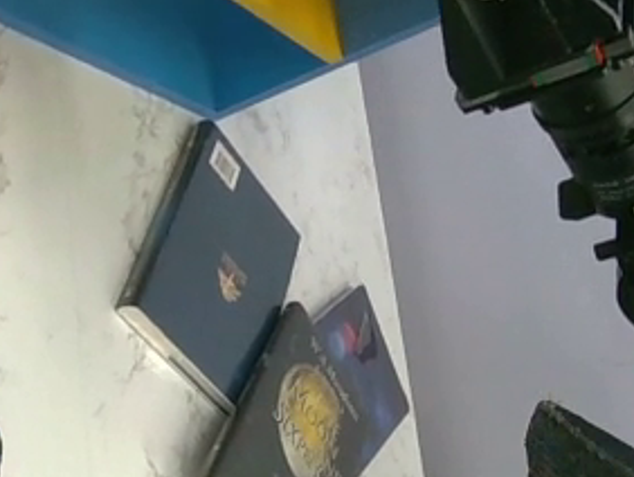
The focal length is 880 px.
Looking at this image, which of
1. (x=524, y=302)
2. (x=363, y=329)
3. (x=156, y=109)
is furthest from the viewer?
(x=524, y=302)

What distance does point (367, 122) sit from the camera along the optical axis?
3.704ft

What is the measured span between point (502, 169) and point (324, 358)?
1.237 ft

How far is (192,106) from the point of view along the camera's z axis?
30.27 inches

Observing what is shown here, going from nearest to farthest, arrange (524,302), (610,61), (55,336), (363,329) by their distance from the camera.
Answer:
(610,61) → (55,336) → (363,329) → (524,302)

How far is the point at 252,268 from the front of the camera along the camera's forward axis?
29.89 inches

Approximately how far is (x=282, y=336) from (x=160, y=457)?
0.164m

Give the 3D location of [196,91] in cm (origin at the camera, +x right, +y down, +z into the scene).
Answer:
(-10.5, -12.6, 77.3)

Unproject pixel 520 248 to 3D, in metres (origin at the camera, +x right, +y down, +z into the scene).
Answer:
(0.229, 0.013, 1.014)

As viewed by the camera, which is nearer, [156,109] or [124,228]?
[124,228]

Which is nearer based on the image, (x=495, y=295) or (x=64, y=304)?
(x=64, y=304)

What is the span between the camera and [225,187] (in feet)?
2.487

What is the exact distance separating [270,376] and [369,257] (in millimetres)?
338

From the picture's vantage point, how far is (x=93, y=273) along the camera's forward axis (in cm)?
61.8

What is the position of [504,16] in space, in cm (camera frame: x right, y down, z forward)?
(7.8, -9.2, 38.2)

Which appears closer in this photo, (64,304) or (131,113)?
(64,304)

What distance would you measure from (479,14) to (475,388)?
69.8 cm

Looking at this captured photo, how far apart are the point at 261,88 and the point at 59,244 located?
25.1 centimetres

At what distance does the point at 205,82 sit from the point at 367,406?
0.343m

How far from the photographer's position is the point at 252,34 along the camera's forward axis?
30.73 inches

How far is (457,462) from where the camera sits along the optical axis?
1008 millimetres

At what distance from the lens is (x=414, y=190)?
109.2 centimetres

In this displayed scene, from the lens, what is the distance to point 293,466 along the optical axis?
2.288 feet
